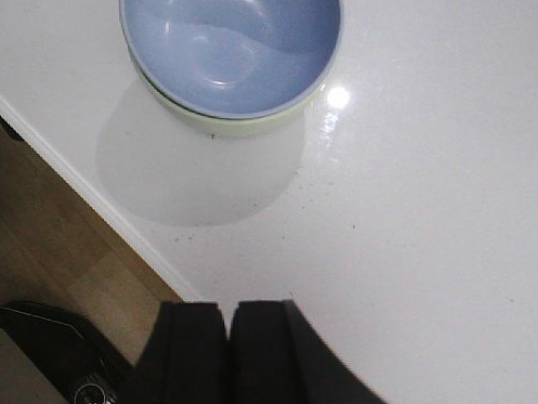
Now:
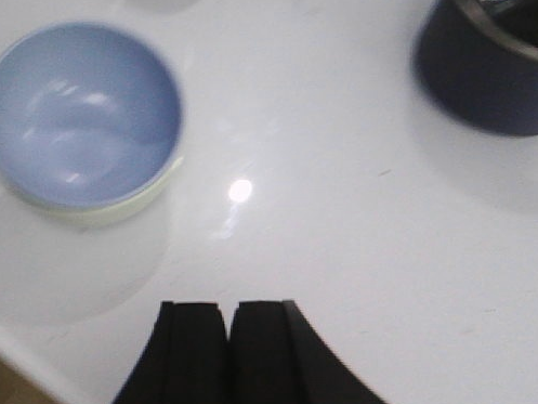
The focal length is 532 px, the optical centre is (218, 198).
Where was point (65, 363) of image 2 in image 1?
[181, 266]
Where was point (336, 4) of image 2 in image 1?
out of view
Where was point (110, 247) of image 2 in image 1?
[236, 159]
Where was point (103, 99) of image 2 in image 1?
out of view
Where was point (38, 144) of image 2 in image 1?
[177, 38]
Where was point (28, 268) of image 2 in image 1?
[155, 167]
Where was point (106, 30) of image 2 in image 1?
out of view
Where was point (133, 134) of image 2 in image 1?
[277, 41]
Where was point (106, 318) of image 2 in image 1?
[224, 231]
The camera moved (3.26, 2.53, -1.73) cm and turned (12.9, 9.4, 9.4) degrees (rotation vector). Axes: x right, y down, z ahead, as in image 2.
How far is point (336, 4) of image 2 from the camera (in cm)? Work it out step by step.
Match in image 1: out of view, so can't triangulate
Estimated depth ≈ 55.6 cm
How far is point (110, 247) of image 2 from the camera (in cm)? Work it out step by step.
Match in image 1: (236, 159)
Lens distortion: small
Corrected for the turn = (236, 159) rotated by (-12.9, -9.4, -9.4) degrees = (151, 284)
Parallax in x = 151 - 110 = 41 px
Pixels from centre = 151 - 218 = -67 px
Depth = (focal length · move right - pixels from centre · move ahead) / parallax = (532 · 3.26 - (-67) · (-1.73)) / 41 = (1734.32 - 115.91) / 41 = 1618.41 / 41 = 39.5 cm
